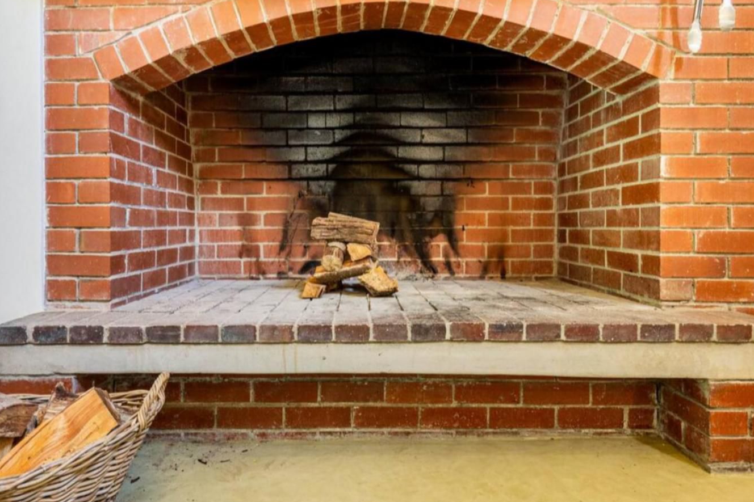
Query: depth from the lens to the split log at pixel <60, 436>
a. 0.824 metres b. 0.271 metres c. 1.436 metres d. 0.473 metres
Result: c. 1.436 metres
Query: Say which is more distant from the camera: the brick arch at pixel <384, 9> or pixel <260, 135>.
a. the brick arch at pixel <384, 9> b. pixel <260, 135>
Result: b. pixel <260, 135>
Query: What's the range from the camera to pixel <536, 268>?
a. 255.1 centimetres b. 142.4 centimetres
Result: a. 255.1 centimetres
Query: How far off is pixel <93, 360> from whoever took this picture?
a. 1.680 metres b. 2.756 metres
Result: a. 1.680 metres
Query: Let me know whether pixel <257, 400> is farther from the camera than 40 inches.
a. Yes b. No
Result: a. Yes
